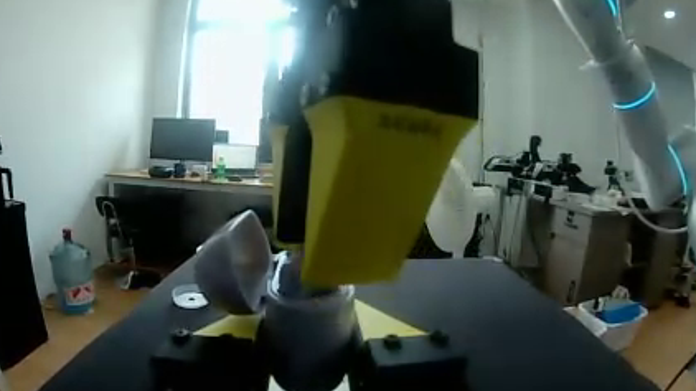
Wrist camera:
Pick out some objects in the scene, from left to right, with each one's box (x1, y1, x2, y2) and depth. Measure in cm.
blue water bottle: [49, 228, 94, 313], 153.4 cm
wooden desk: [106, 170, 272, 196], 217.2 cm
black computer monitor: [150, 119, 216, 163], 262.8 cm
gray cabinet: [543, 206, 628, 305], 131.3 cm

